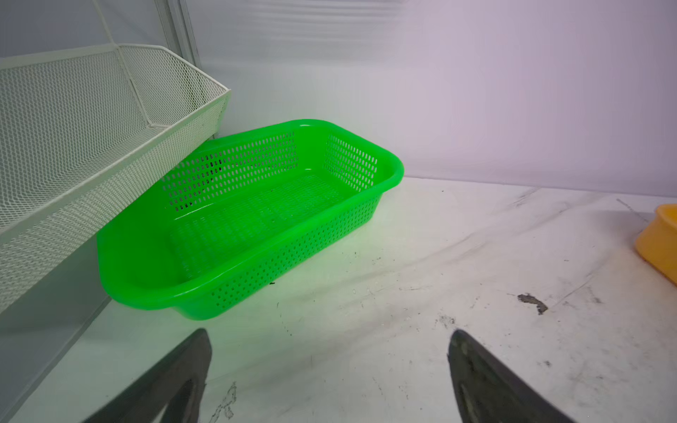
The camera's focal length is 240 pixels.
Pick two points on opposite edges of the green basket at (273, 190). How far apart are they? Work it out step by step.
Actual size ≈ 36.7 cm
Edges: (108, 293), (357, 136)
Apparent size = √((357 − 108)² + (293 − 136)²) = 294 px
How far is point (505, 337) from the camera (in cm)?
26.7
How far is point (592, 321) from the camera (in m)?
0.285
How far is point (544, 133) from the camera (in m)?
0.474
